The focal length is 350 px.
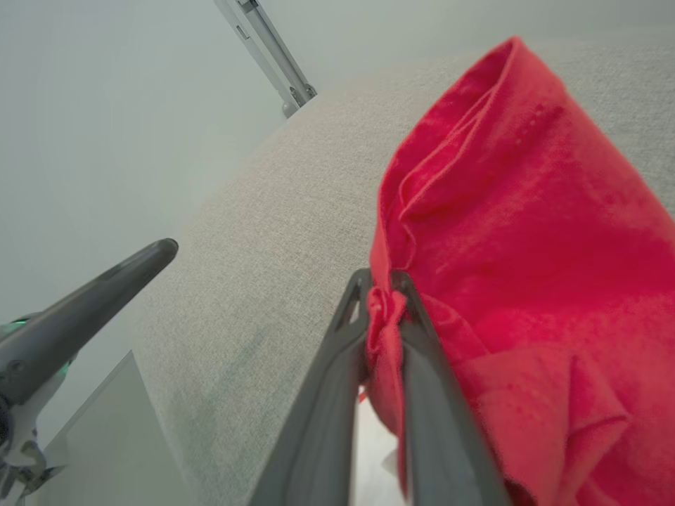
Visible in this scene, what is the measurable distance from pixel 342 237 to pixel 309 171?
0.425 feet

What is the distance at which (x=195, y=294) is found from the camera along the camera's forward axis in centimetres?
33.9

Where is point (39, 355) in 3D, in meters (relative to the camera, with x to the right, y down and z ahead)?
(-0.115, 0.040, 0.141)

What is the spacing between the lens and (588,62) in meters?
0.242

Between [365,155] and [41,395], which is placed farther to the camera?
[365,155]

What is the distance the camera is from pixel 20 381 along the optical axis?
137 millimetres

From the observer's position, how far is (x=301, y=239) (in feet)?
0.953

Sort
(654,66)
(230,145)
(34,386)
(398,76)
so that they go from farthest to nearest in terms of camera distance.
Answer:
(230,145) → (398,76) → (654,66) → (34,386)

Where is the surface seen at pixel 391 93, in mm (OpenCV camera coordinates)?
(61, -181, 387)

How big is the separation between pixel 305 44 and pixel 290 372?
2.734 feet

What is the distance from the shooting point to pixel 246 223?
36.8cm

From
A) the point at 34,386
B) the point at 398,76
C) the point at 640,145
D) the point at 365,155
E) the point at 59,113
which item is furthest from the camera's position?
the point at 59,113

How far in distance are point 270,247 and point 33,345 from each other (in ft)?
0.613

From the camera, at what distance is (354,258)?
240 mm

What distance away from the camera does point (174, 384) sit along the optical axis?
28.2 cm

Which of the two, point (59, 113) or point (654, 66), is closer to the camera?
point (654, 66)

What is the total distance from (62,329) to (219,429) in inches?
4.78

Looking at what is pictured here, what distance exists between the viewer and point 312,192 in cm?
32.9

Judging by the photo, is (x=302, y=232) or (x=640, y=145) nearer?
(x=640, y=145)

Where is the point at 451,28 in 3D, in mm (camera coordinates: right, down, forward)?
(220, -436, 648)

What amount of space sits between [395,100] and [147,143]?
0.561m

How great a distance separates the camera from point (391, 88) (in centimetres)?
39.7

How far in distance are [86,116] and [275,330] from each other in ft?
2.180
